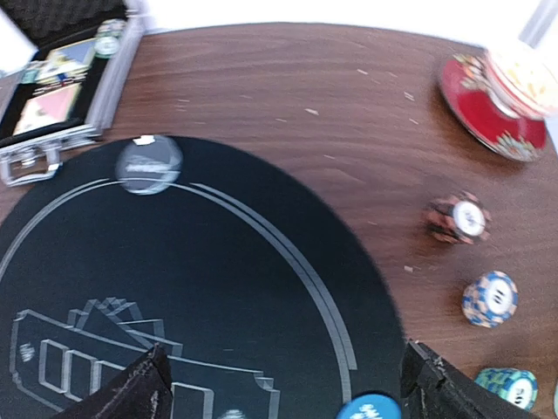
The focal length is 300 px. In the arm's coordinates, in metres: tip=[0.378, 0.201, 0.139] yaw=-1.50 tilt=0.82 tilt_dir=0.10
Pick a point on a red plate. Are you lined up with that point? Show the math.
Red plate: at (518, 139)
Going straight down, the gripper lands at: (294, 346)
Error right in the picture ≈ 0.268 m
Error up in the picture ≈ 0.185 m
Picture right, in the arm's axes = (cos(yaw), sin(yaw)) = (cos(-1.50), sin(-1.50)) = (0.071, -0.997)
Picture up, in the arm's axes = (-sin(yaw), cos(yaw)) = (0.997, 0.071)
Move = error right · picture right + error up · picture up = 0.268 · (0.071, -0.997) + 0.185 · (0.997, 0.071) = (0.203, -0.254) m
New position = tip + move = (0.378, 0.201) + (0.203, -0.254) = (0.581, -0.053) m
Length of the move = √(0.203² + (-0.254)²) = 0.325 m
Lined up (within 0.02 m)? 0.325 ≥ 0.02, so no
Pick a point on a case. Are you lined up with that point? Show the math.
Case: at (76, 73)
Going straight down, the gripper lands at: (294, 346)
Error right in the picture ≈ -0.275 m
Error up in the picture ≈ 0.298 m
Picture right, in the arm's axes = (cos(yaw), sin(yaw)) = (cos(-1.50), sin(-1.50)) = (0.071, -0.997)
Picture up, in the arm's axes = (-sin(yaw), cos(yaw)) = (0.997, 0.071)
Move = error right · picture right + error up · picture up = -0.275 · (0.071, -0.997) + 0.298 · (0.997, 0.071) = (0.278, 0.295) m
New position = tip + move = (0.378, 0.201) + (0.278, 0.295) = (0.656, 0.496) m
Length of the move = √(0.278² + 0.295²) = 0.405 m
Lined up (within 0.02 m)? 0.405 ≥ 0.02, so no
